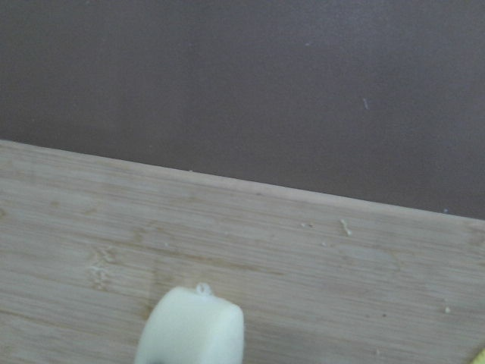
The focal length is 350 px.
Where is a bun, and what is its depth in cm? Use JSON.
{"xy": [193, 327], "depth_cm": 13.4}
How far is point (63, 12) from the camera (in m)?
0.182
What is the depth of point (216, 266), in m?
0.162
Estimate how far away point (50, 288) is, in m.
0.171
